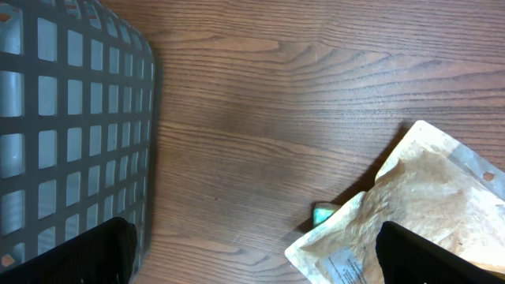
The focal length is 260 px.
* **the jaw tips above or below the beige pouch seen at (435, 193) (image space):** below
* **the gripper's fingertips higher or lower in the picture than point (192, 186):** lower
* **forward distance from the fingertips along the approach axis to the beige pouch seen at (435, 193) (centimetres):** 12.0
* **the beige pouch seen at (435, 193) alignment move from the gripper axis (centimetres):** 17.0 right, 7.4 down
